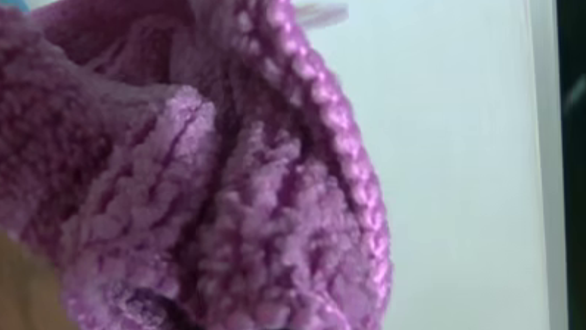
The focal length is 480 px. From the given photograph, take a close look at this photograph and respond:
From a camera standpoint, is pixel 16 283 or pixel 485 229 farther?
pixel 485 229

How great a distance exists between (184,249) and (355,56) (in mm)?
301

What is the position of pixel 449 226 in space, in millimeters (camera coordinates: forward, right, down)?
(438, 143, 56)

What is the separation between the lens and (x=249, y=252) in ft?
0.228

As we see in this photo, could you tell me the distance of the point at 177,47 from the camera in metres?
0.097

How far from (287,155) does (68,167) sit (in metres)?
0.037

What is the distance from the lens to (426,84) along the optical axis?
366 millimetres

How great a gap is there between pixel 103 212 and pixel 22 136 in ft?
0.068

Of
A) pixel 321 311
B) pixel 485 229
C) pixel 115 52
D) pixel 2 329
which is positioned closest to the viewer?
pixel 321 311

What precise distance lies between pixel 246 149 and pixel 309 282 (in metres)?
0.024

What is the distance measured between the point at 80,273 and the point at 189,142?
2.6 cm

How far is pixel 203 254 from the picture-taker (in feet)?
0.240

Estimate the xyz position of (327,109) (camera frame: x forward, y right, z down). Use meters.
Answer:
(0.077, 0.006, -0.009)

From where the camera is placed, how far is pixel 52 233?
0.081 m

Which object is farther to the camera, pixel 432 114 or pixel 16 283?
pixel 432 114

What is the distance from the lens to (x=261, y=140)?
3.10 inches

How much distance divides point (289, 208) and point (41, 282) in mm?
331

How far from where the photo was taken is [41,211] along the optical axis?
8.1cm

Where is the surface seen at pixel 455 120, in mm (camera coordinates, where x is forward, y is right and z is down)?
(382, 131, -36)

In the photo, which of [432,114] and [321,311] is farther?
[432,114]

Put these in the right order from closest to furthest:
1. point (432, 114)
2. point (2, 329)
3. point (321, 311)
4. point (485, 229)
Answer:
point (321, 311)
point (2, 329)
point (432, 114)
point (485, 229)

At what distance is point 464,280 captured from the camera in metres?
0.476

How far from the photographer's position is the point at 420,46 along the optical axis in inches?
13.78
